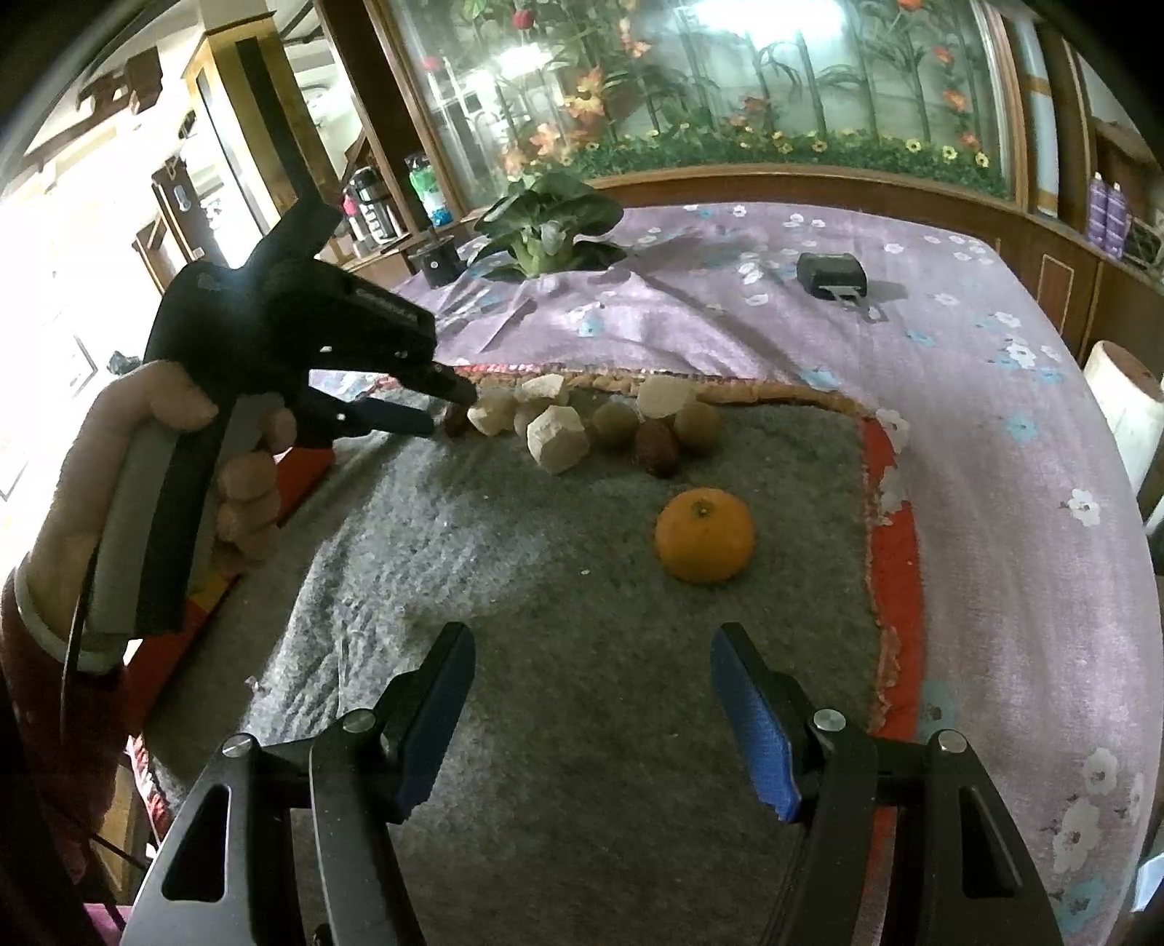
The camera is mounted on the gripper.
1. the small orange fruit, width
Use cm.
3.3
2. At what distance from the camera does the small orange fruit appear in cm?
13.8
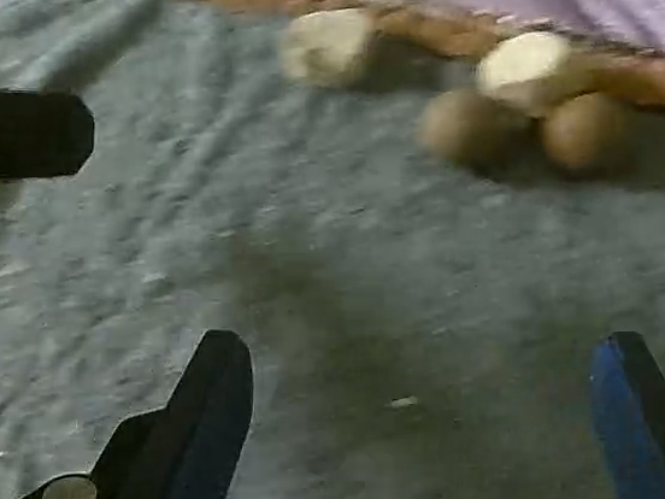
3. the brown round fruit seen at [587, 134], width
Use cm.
2.4
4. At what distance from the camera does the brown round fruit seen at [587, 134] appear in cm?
18.6
